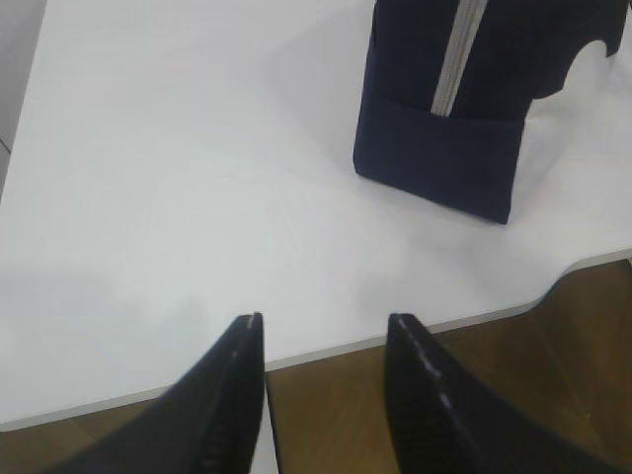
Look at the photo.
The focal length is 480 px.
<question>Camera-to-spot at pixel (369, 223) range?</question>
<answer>I'd estimate 426 mm.</answer>
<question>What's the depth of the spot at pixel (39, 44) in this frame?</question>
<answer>595 mm.</answer>
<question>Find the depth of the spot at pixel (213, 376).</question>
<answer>Maybe 87 mm.</answer>
